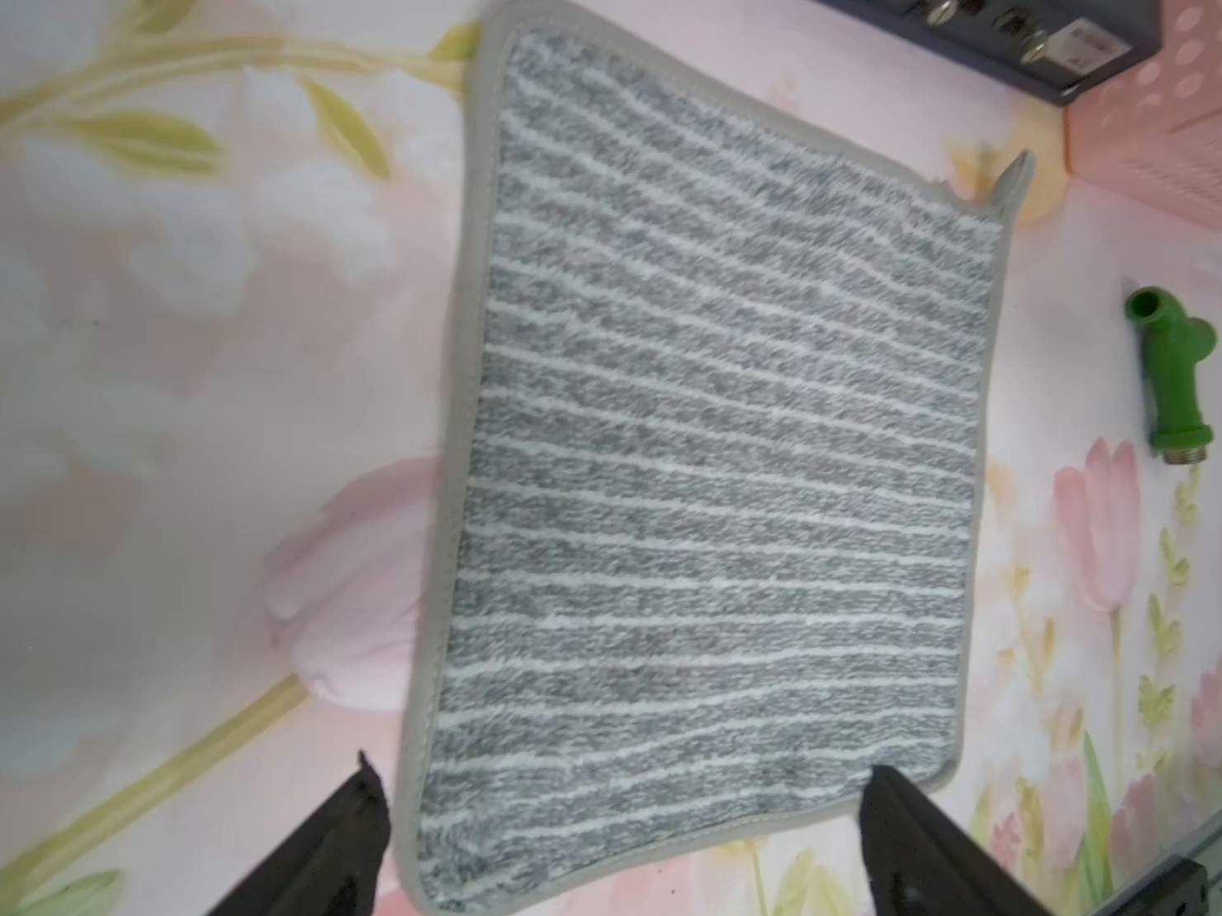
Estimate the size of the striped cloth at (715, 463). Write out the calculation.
Physical span ~ 24.9 cm
Endpoints: (679, 844), (749, 116)
Span in the image = sqrt((749 - 679)**2 + (844 - 116)**2) = 731 px
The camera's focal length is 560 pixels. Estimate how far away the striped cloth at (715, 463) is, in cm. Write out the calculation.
Distance = focal length * physical span / span in the image = 560 * 24.9 / 731 = 19.1 cm
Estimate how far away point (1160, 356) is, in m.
0.34
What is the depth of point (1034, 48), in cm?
25.8
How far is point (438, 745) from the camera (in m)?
0.16
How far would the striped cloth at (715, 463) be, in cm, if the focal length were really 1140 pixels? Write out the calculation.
Distance = focal length * physical span / span in the image = 1140 * 24.9 / 731 = 38.8 cm
